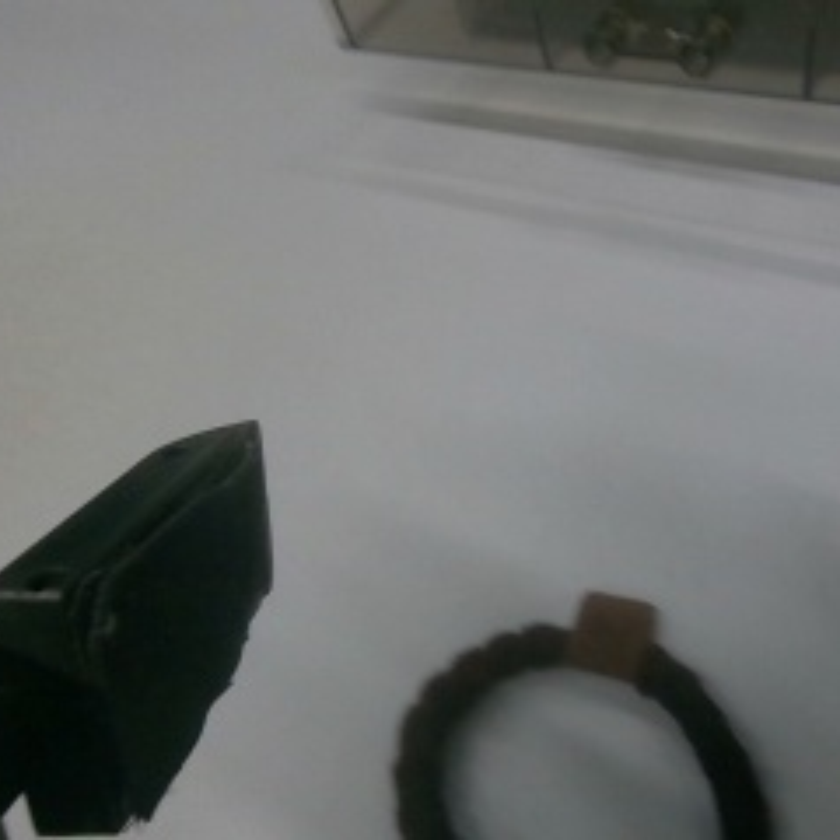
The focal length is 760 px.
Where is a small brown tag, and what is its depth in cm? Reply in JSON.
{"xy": [610, 638], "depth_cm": 14.7}
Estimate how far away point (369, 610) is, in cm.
16.0
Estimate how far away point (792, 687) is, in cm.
13.5
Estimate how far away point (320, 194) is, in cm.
25.7
